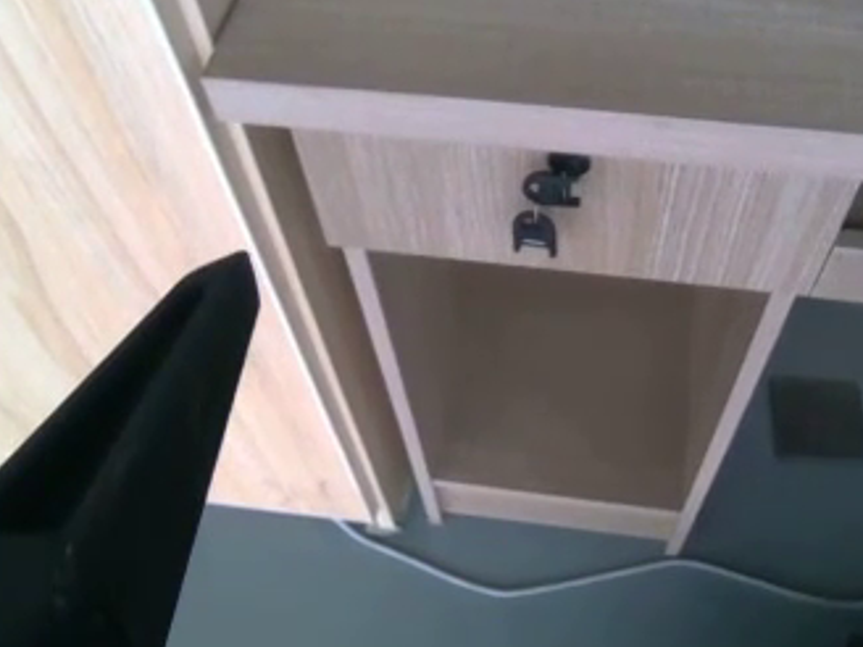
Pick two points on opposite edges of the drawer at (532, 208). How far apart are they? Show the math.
Physical size ≈ 27.5 cm
Endpoints: (312, 187), (801, 235)
Size in pixels = √((801 − 312)² + (235 − 187)²) = 491 px
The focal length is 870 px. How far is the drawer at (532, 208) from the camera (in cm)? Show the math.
Distance = focal length × physical size ÷ size in pixels = 870 × 27.5 ÷ 491 = 48.7 cm
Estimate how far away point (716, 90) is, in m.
0.403
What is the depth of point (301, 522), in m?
1.025
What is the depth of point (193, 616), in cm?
97.3
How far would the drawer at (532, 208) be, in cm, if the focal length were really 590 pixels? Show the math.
Distance = focal length × physical size ÷ size in pixels = 590 × 27.5 ÷ 491 = 33.0 cm
